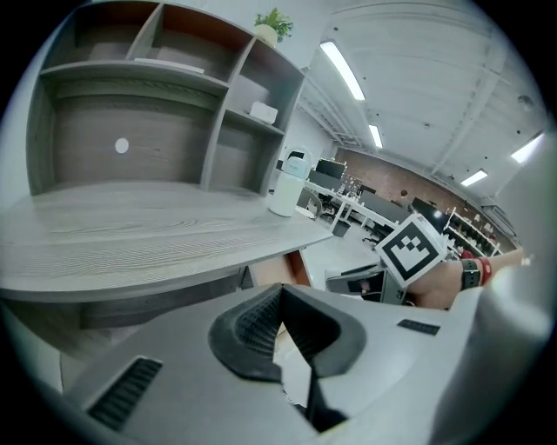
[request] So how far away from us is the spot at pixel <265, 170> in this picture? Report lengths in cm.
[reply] The camera is 54.8 centimetres from the spot at pixel <265, 170>.
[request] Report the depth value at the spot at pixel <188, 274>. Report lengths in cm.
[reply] The depth is 13.2 centimetres.
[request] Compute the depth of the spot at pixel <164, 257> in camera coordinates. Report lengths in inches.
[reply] I'd say 5.3 inches.
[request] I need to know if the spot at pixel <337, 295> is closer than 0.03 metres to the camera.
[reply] no
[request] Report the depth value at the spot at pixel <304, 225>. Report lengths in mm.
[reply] It's about 396 millimetres away.
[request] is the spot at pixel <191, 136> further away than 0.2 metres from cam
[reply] yes
